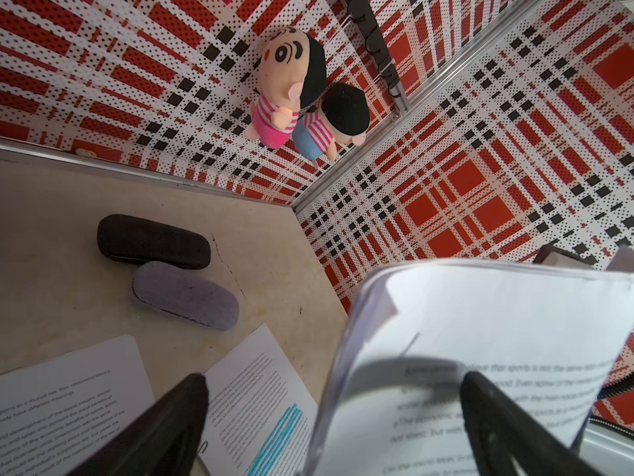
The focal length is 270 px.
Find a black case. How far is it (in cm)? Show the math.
Pixel: (134, 240)
Edges: (151, 260), (157, 222)
Apparent size = sqrt((157 - 151)^2 + (260 - 222)^2) = 38 px
Physical size ≈ 5.7 cm
Depth = focal length * physical size / apparent size = 270 * 5.7 / 38 = 40.5 cm
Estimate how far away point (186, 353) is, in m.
0.38
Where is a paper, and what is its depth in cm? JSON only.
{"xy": [33, 419], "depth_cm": 24.1}
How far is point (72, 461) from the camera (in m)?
0.25
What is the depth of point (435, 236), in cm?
77.0
